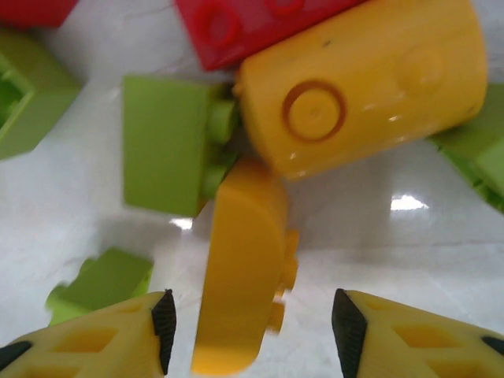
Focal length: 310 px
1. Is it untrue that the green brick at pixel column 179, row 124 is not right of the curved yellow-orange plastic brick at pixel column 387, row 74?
No.
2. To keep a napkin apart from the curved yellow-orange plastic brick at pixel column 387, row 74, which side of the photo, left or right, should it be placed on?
Left.
